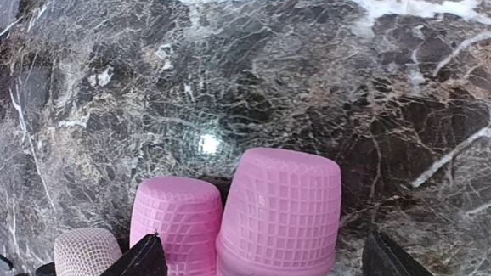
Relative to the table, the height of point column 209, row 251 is three centimetres.
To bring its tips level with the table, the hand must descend three centimetres.
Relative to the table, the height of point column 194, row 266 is four centimetres.
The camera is thirteen centimetres above the table.
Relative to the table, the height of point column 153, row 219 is four centimetres.
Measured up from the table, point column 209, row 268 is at three centimetres.
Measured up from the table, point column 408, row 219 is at zero centimetres.
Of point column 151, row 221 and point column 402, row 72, point column 402, row 72 is lower.
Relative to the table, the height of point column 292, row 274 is four centimetres.
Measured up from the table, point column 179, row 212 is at four centimetres.
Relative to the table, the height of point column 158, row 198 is four centimetres.
